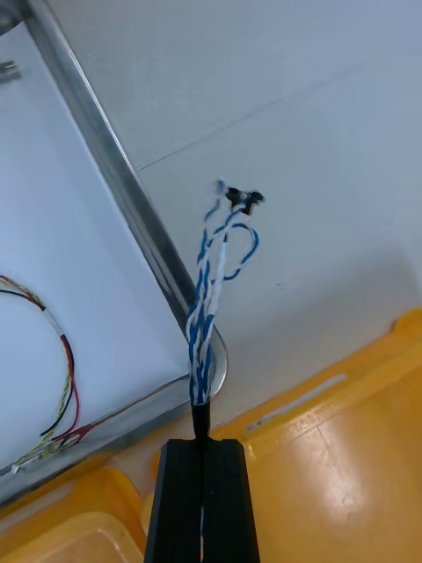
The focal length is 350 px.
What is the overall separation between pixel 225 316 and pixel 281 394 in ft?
0.289

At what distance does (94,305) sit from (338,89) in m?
0.276

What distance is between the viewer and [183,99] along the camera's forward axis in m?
0.279

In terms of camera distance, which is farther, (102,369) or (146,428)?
(102,369)

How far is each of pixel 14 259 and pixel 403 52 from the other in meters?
0.374

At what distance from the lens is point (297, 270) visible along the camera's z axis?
0.998 feet

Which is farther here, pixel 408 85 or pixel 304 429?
pixel 408 85

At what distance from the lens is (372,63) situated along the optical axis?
0.298m

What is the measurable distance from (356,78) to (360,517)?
405mm

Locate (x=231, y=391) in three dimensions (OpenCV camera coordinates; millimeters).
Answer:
(25, 96, 304)

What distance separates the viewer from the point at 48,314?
10.89 inches

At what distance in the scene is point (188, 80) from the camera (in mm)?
278

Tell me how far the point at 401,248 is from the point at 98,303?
0.898 ft

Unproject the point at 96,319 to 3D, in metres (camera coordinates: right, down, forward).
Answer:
(-0.087, 0.031, 0.282)

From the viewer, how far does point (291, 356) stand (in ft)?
1.015

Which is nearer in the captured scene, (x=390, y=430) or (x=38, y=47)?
(x=38, y=47)

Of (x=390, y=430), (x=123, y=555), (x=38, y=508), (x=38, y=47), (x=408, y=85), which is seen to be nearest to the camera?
(x=123, y=555)

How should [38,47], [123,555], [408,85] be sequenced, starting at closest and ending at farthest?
[123,555], [38,47], [408,85]

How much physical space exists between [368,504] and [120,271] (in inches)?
12.62

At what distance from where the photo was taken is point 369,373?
248mm

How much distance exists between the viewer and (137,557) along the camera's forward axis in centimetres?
23.4

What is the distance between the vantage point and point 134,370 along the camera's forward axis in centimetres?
28.9

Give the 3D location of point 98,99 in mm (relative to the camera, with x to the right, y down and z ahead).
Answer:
(-83, -142, 269)
